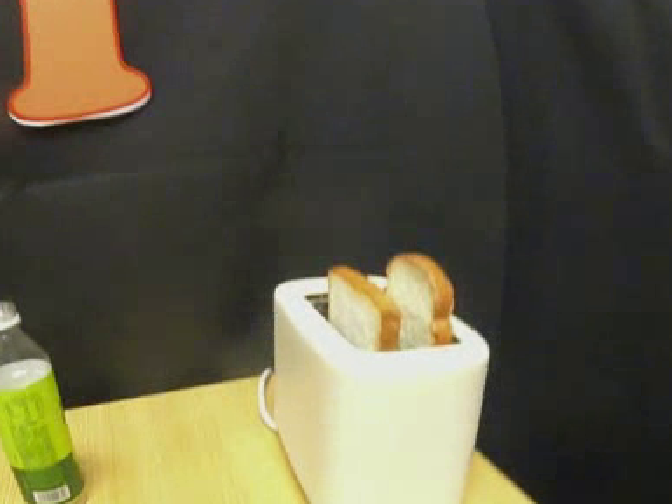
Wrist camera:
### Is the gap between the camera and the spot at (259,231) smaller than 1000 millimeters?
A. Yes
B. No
A.

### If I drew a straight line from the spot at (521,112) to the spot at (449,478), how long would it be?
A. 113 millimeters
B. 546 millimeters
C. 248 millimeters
B.

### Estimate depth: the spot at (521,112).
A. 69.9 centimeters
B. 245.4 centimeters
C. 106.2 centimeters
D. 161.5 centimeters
A.

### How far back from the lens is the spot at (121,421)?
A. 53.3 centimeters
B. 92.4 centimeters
A.

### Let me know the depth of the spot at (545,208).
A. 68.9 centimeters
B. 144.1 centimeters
A.

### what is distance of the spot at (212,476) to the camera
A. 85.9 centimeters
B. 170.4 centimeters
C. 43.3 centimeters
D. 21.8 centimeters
C.

